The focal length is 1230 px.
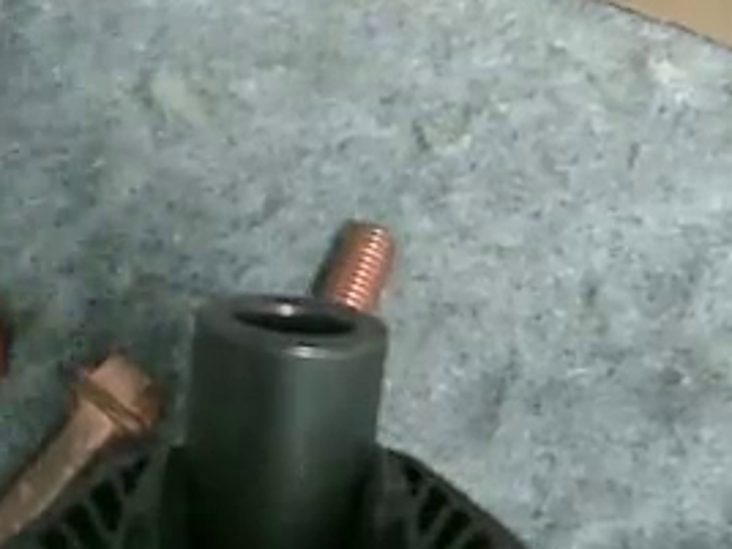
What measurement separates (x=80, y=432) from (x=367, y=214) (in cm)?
6.4

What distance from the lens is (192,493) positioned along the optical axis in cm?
12.1

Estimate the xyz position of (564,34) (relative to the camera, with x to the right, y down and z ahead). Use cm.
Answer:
(3.9, -4.7, 24.1)

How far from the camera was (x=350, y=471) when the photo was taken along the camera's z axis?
120 millimetres

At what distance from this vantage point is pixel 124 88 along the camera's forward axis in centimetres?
23.5

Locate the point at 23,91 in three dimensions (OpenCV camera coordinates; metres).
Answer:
(-0.066, -0.035, 0.235)

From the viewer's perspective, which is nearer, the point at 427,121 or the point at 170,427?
the point at 170,427

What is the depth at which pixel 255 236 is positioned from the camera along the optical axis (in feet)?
0.73

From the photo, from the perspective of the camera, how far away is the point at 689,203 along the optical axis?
0.740 ft

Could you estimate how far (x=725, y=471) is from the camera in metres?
0.20

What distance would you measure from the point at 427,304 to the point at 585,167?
41 millimetres

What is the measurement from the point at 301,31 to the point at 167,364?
0.07 m

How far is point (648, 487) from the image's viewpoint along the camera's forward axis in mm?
202

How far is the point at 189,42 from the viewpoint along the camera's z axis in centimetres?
24.0

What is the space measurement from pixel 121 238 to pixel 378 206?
4.7cm

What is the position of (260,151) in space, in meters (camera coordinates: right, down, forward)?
(-0.020, -0.023, 0.230)

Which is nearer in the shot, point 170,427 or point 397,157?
point 170,427

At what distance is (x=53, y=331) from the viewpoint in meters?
0.21

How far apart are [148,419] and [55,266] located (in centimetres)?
3.7

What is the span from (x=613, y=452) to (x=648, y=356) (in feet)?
0.06
